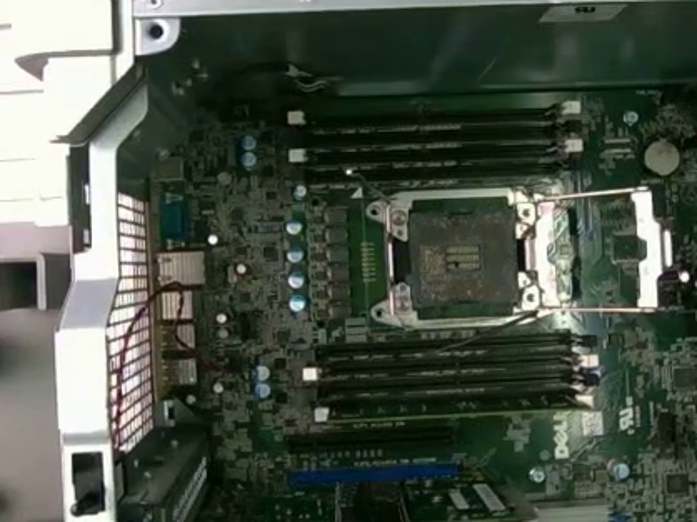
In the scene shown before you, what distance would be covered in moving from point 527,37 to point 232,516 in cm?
25.0

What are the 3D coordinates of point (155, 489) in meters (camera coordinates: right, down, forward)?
(-0.078, 0.092, 0.265)

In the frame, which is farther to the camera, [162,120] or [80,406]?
[162,120]

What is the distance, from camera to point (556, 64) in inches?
12.68

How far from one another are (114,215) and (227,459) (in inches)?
7.27

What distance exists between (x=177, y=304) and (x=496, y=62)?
0.195m

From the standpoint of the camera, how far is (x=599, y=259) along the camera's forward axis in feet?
1.217

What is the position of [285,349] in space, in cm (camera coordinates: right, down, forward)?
(-3.4, 4.8, 36.1)

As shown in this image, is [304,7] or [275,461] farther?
[275,461]

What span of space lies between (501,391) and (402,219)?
108 millimetres

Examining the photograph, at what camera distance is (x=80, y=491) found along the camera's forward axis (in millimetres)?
208

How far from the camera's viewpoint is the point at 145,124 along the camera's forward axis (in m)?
0.234

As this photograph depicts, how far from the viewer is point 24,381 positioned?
36.7cm

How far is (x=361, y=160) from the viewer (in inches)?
14.27

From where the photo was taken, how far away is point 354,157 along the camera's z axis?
1.187ft

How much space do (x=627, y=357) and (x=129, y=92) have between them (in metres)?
0.295

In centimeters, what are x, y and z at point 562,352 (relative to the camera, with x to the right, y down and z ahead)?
(11.7, 5.0, 36.5)

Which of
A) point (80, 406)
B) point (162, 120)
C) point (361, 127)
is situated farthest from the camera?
point (361, 127)

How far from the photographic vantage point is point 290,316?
1.185ft

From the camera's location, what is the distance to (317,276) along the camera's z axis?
361 mm

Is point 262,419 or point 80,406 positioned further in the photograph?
point 262,419

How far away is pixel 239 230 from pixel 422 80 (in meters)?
0.126

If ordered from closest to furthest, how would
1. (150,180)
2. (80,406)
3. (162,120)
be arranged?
(80,406), (162,120), (150,180)
